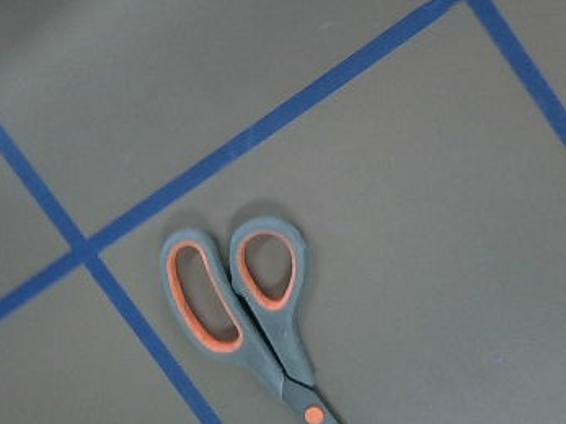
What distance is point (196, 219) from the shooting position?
39.6 cm

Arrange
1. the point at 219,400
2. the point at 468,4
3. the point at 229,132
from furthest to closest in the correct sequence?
1. the point at 219,400
2. the point at 229,132
3. the point at 468,4

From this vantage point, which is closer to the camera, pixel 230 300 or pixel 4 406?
pixel 230 300

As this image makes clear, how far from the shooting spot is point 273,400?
0.41 meters

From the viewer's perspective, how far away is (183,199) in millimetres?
394

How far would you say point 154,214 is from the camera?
398 mm

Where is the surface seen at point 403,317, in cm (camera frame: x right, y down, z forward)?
(6.2, 5.4, 39.2)

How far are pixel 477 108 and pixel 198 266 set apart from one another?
0.16m

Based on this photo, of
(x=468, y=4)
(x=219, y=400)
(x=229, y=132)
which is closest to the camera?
(x=468, y=4)

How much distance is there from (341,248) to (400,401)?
0.289ft

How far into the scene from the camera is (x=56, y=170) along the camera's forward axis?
40.0cm

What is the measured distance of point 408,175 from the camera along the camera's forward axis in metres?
0.38

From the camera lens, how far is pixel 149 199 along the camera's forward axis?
39.6cm

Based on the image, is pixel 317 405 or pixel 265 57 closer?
pixel 265 57

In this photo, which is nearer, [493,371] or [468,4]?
[468,4]

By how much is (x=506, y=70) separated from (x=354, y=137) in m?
0.08

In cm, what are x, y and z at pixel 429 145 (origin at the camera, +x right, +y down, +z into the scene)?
(7.2, -3.3, 37.3)

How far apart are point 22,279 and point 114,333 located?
2.31 inches

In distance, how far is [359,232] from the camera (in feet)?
1.27

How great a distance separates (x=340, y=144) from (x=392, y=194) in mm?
36

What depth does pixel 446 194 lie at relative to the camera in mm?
377

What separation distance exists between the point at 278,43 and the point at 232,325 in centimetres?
14.9

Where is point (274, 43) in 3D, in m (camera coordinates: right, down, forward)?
(-0.004, -0.083, 0.373)
